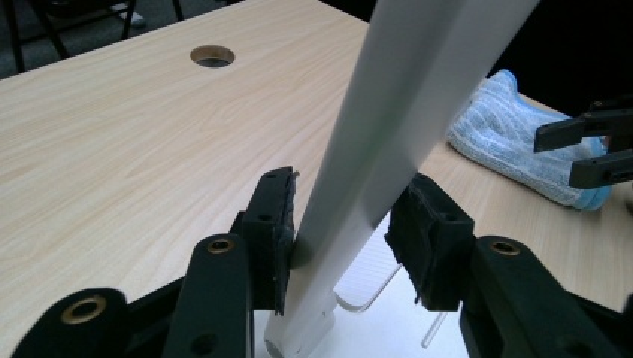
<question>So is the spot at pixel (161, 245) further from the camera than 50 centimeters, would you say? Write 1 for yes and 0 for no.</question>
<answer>0</answer>
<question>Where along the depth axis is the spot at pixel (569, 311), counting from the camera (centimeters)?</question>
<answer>about 5.2 centimeters</answer>
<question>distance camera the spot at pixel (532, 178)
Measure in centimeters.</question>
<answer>about 30.1 centimeters</answer>
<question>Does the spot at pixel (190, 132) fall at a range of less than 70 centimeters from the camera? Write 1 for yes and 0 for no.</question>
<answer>1</answer>
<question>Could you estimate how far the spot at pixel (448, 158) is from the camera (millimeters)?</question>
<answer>about 320 millimeters</answer>
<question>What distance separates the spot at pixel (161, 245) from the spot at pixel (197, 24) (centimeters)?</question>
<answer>about 31.8 centimeters</answer>
